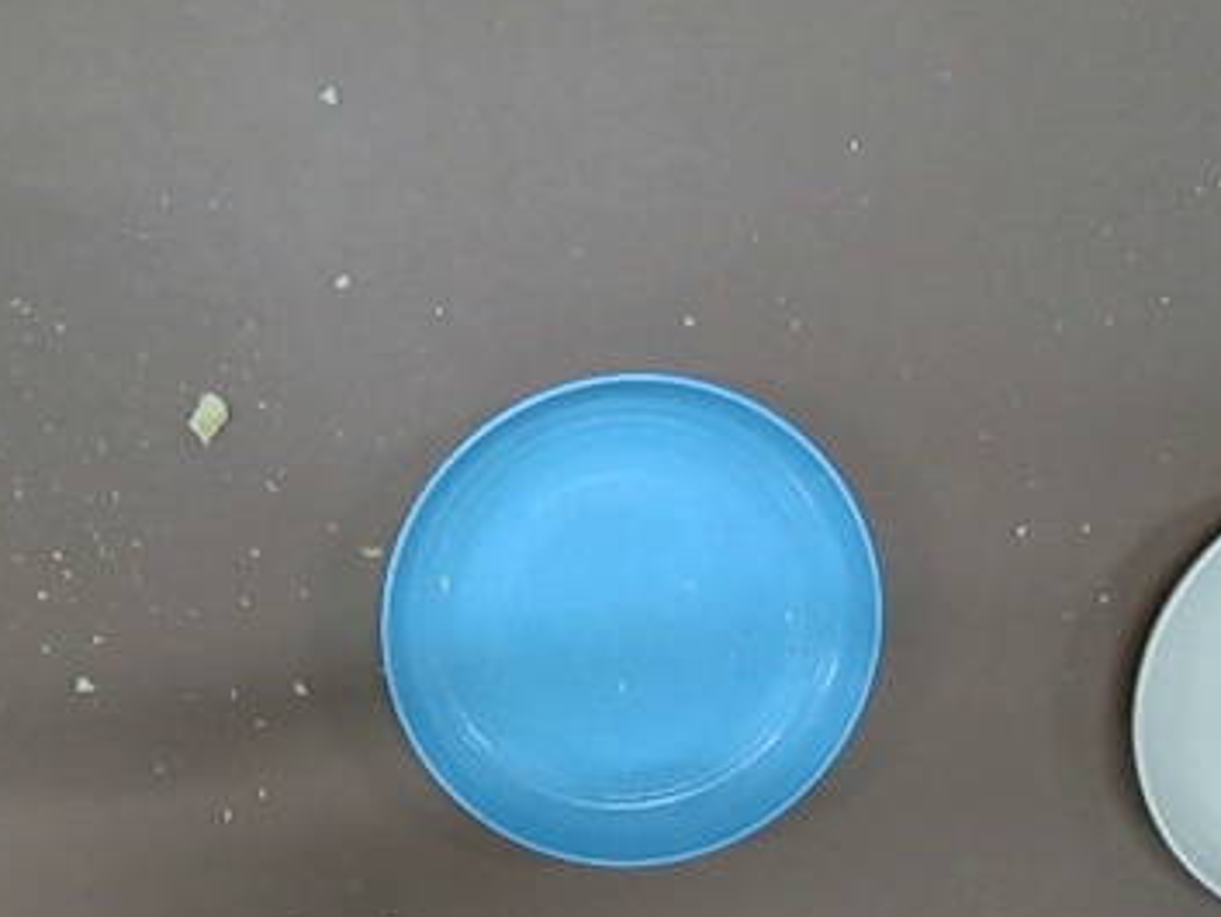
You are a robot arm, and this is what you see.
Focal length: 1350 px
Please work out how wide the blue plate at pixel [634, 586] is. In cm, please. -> 19.8 centimeters, roughly.
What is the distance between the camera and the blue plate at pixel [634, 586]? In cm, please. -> 54.8 centimeters, roughly.
